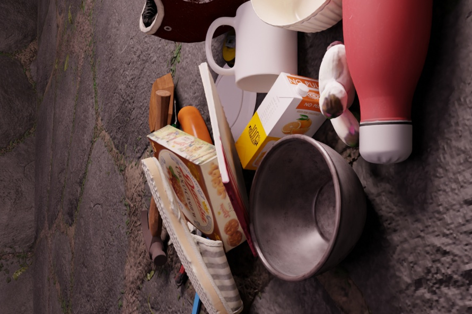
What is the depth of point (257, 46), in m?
0.549
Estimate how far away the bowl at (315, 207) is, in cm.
49.4
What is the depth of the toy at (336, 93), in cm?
47.6
